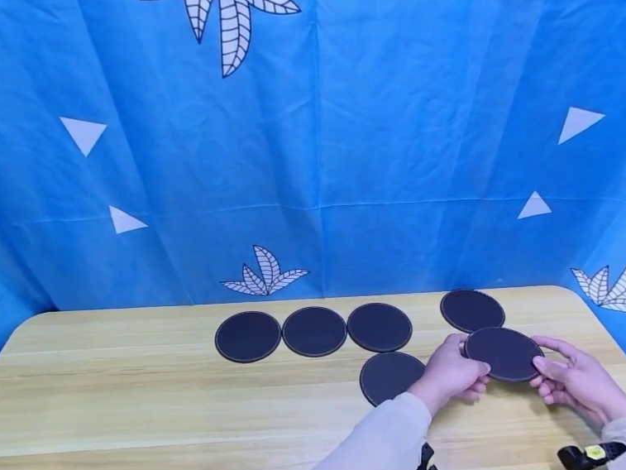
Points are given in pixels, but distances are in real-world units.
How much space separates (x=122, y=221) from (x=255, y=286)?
0.24 meters

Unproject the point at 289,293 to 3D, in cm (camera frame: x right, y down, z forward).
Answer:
(-4.2, 12.0, 70.8)

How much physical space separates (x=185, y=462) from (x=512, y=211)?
618 mm

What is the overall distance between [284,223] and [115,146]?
9.87 inches

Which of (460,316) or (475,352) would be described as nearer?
(475,352)

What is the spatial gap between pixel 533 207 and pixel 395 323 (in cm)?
30.1

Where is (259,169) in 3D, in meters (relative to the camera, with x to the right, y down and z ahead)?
(-0.072, -0.099, 0.544)

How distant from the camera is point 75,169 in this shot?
0.53 meters

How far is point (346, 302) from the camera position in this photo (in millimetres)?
706

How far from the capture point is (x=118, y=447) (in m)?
0.51

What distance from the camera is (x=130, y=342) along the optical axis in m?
0.66

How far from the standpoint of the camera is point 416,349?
2.019 ft

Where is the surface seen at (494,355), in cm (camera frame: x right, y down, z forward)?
(27.1, 20.0, 56.4)

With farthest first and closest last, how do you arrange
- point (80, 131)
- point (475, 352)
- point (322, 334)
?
point (322, 334) → point (475, 352) → point (80, 131)

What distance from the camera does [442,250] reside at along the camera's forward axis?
0.66 metres

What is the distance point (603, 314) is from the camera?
2.217 feet

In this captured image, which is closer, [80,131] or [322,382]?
[80,131]

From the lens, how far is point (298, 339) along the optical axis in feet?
2.12

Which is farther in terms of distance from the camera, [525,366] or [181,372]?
[181,372]

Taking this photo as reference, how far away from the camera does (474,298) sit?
0.71 meters

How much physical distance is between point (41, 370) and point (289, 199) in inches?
19.76

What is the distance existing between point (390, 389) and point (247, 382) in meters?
0.22

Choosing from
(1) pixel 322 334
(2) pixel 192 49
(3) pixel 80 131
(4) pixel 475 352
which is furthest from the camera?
(1) pixel 322 334
